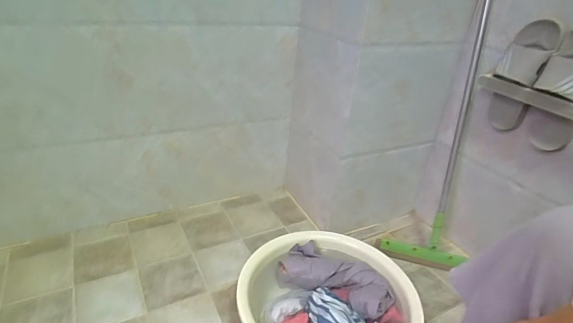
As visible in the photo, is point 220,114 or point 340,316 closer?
point 340,316

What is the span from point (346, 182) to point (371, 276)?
284 millimetres

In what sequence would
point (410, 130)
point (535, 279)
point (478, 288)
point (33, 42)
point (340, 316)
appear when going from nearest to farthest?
point (535, 279) → point (478, 288) → point (340, 316) → point (33, 42) → point (410, 130)

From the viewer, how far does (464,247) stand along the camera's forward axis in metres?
1.084

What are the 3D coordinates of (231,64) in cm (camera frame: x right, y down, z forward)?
(-15.7, -27.7, 100.8)

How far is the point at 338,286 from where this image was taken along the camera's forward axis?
849 mm

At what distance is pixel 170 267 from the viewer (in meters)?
0.964

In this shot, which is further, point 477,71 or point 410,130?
point 410,130

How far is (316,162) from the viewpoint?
1.046m

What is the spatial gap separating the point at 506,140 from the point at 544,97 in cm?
16.2

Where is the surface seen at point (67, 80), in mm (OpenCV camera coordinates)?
(-542, -201, 863)

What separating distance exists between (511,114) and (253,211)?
0.789 meters

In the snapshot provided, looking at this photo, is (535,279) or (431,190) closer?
(535,279)

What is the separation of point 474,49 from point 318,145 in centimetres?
48.5

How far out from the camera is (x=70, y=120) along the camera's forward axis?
2.946 ft

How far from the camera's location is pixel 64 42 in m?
0.825

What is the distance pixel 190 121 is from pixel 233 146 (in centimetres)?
17.2

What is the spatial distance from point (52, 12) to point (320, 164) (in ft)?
2.500

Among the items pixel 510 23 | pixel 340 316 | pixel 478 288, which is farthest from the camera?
pixel 510 23

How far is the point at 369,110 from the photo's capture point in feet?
3.172

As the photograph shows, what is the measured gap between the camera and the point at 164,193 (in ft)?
3.680

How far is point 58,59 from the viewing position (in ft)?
2.738

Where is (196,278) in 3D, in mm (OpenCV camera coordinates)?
(-240, 311, 943)
